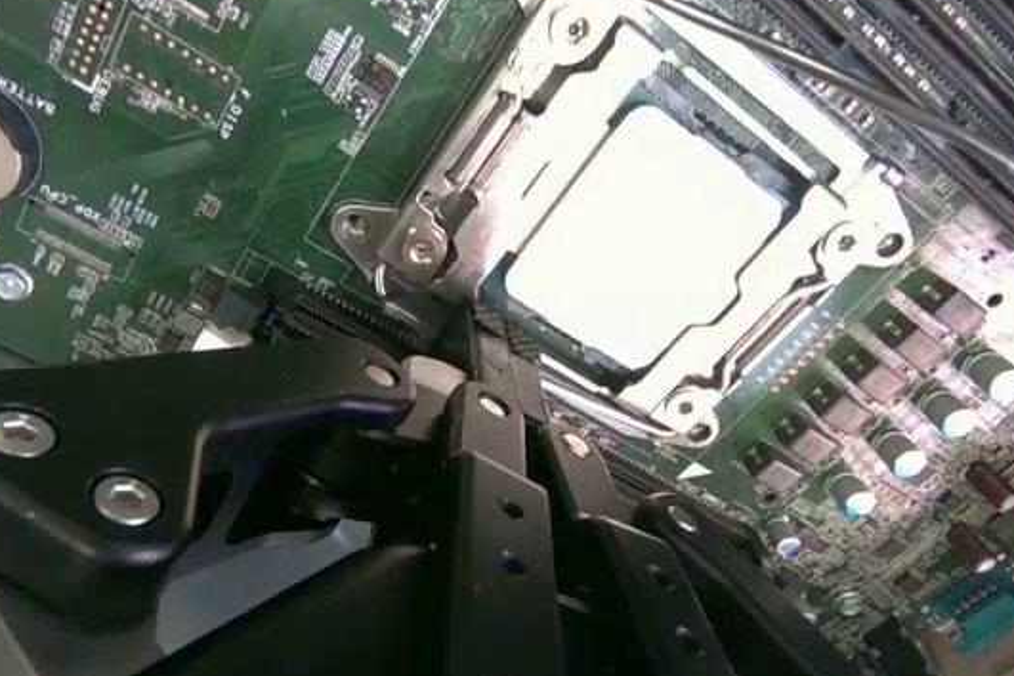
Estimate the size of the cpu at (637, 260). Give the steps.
True span ≈ 4.4 cm
Edges: (579, 338), (719, 152)
Span in pixels = √((719 - 579)² + (338 - 152)²) = 233 px
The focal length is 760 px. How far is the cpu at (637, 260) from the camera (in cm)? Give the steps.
Depth = focal length · true span / span in pixels = 760 · 4.4 / 233 = 14.4 cm
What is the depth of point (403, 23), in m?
0.130
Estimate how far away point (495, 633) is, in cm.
7.4
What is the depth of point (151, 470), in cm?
7.7
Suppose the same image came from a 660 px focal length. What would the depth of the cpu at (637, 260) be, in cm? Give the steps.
Depth = focal length · true span / span in pixels = 660 · 4.4 / 233 = 12.5 cm
